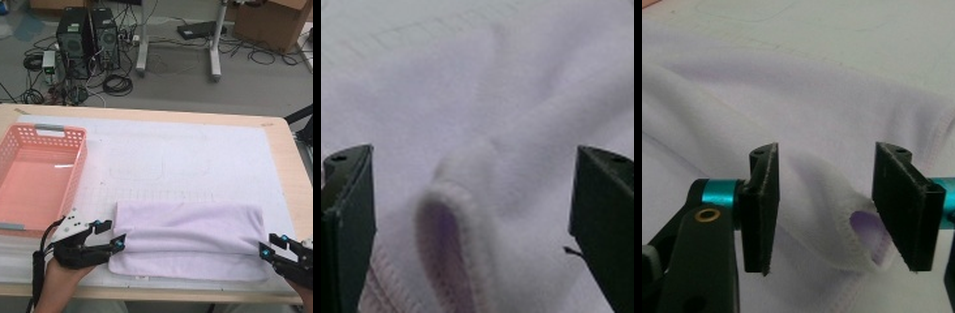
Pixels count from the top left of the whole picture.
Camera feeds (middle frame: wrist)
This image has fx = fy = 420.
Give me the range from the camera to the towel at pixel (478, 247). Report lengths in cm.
I'd estimate 9.6 centimetres.

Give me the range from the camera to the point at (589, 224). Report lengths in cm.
I'd estimate 9.6 centimetres.

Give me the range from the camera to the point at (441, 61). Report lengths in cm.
I'd estimate 21.4 centimetres.

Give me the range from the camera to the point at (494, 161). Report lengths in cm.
I'd estimate 16.5 centimetres.

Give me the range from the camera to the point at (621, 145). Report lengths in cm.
I'd estimate 21.0 centimetres.

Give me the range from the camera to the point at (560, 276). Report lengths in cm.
I'd estimate 14.4 centimetres.

